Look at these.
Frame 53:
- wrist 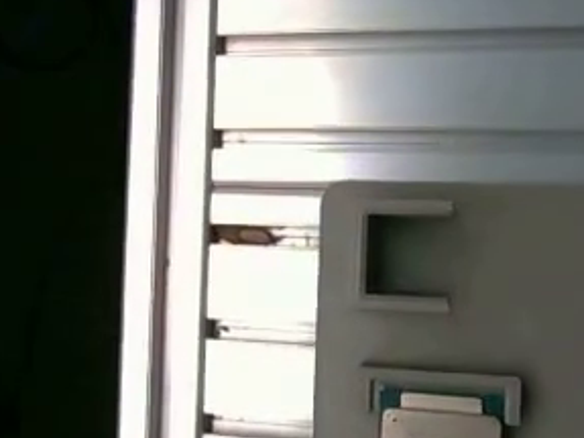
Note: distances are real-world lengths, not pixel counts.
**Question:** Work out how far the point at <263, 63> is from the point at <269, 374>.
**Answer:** approximately 128 millimetres

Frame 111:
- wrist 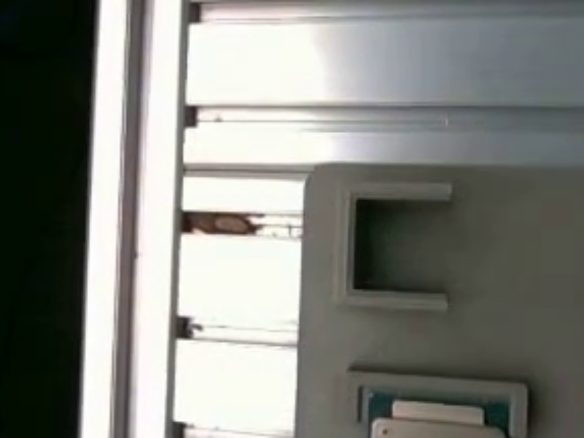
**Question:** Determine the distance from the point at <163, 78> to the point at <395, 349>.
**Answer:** approximately 131 millimetres

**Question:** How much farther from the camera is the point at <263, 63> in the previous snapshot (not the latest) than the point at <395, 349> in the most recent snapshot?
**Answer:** 53 millimetres

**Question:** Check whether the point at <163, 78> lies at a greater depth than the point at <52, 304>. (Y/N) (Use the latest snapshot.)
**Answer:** N

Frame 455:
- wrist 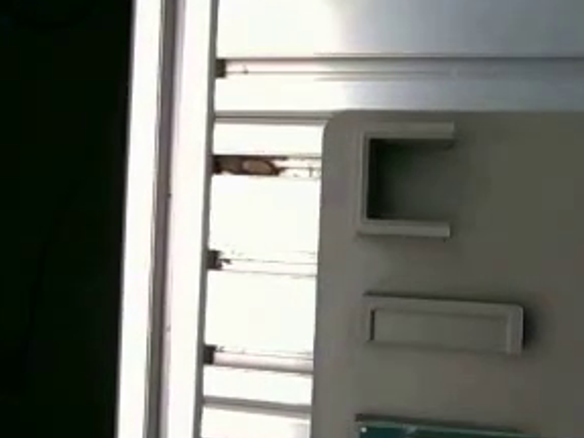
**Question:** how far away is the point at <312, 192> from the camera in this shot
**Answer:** approximately 331 millimetres

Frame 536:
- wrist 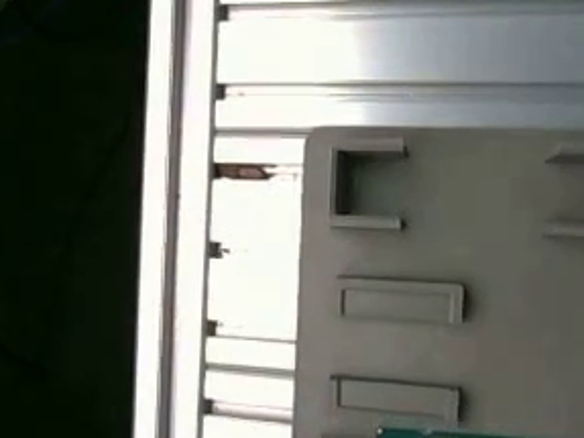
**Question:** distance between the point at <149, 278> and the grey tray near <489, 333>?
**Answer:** approximately 166 millimetres

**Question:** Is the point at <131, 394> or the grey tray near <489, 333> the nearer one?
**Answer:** the grey tray near <489, 333>

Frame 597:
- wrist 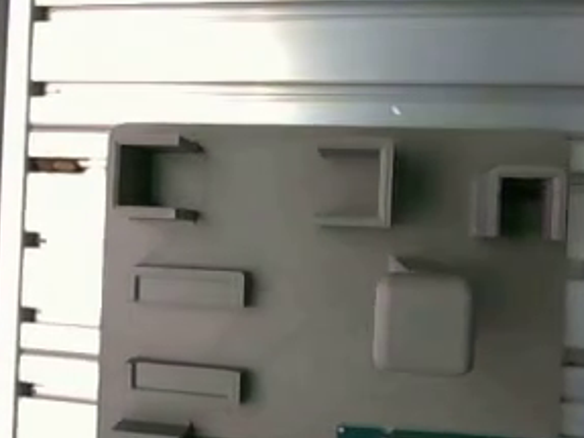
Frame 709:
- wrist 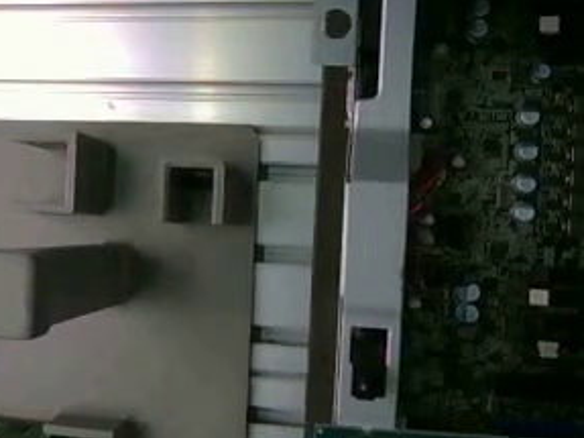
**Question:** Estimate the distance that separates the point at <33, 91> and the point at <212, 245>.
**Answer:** approximately 125 millimetres

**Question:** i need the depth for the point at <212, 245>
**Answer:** approximately 393 millimetres

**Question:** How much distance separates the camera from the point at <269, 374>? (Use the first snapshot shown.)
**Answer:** approximately 334 millimetres

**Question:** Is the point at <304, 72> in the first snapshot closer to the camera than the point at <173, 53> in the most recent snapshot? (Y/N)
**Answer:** Y

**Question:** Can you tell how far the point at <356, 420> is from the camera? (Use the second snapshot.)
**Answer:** approximately 276 millimetres

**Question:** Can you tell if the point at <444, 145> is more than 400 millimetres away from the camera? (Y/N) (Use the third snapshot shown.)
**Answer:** N

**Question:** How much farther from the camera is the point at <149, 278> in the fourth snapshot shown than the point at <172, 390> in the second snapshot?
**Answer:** 106 millimetres

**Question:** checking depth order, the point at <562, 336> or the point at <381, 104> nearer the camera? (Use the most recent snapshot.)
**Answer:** the point at <381, 104>

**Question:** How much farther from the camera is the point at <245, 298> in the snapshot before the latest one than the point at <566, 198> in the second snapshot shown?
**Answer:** 106 millimetres

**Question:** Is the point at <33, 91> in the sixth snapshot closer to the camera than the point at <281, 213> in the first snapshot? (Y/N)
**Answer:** N

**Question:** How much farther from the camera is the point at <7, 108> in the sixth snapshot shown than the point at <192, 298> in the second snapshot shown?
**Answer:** 106 millimetres

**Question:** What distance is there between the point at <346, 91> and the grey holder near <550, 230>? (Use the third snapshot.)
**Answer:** approximately 94 millimetres

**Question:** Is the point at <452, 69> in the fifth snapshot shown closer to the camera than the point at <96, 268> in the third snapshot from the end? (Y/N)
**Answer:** Y

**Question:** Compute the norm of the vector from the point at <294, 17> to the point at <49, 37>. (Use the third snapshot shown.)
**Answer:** approximately 948 millimetres

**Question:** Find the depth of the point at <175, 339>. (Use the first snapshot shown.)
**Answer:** approximately 339 millimetres

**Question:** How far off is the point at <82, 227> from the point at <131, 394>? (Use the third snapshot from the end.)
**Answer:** approximately 277 millimetres

